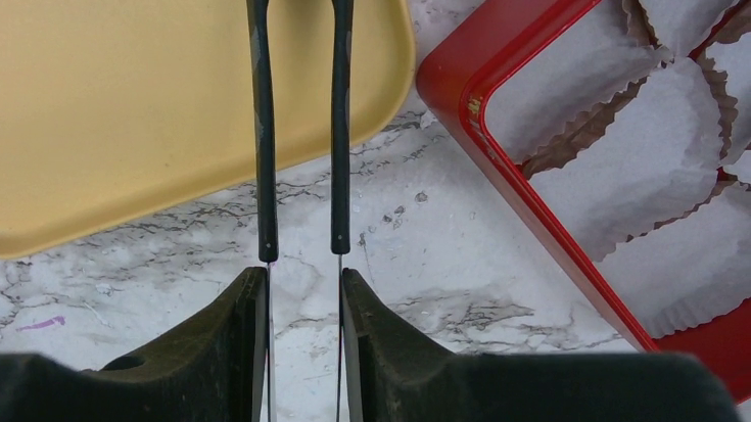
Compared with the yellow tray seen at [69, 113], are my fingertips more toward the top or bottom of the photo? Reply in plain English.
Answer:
The fingertips are nearer the bottom of the photo than the yellow tray seen at [69, 113].
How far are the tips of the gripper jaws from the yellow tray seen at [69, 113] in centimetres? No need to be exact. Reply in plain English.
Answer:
From the fingertips, the distance to the yellow tray comes to 12 cm.
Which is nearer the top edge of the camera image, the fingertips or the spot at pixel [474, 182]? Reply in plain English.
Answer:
The spot at pixel [474, 182] is nearer the top of the camera image than the fingertips.
